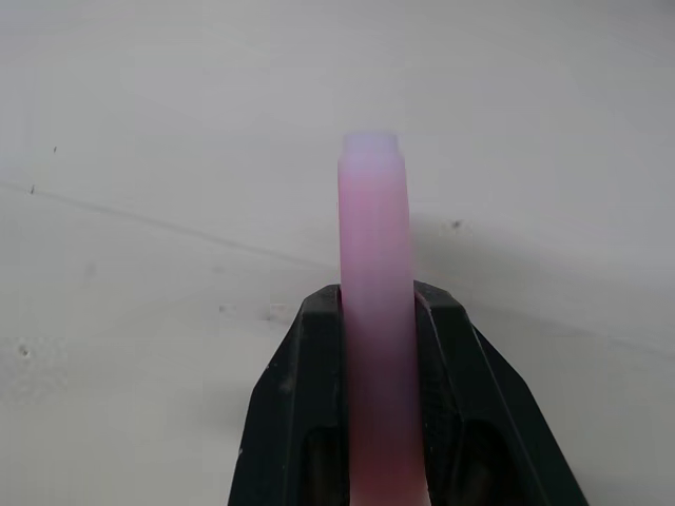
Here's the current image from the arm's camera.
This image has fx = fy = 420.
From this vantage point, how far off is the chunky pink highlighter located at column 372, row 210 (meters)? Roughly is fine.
0.08

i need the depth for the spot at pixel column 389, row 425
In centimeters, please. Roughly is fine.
7

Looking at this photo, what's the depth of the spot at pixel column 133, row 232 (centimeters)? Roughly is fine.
17

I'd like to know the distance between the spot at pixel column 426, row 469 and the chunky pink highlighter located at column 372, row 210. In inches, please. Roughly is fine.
2

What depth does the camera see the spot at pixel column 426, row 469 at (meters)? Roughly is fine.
0.07

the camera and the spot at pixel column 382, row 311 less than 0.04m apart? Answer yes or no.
No

